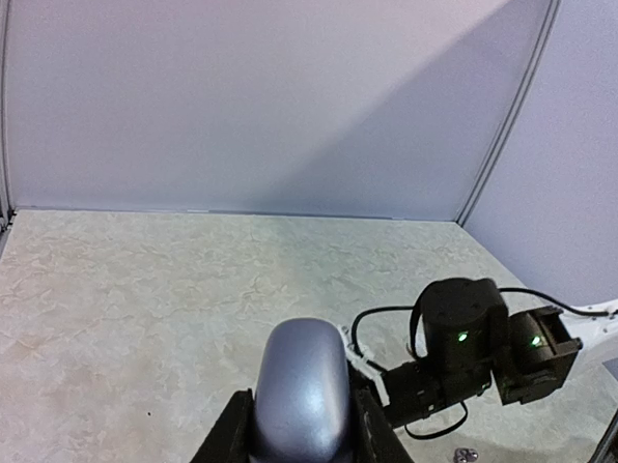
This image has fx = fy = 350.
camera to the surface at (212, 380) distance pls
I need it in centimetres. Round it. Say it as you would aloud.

Thirty-six centimetres

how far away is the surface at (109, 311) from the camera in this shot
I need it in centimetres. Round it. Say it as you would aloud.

Thirty-nine centimetres

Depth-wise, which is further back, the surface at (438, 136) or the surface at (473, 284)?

The surface at (438, 136)

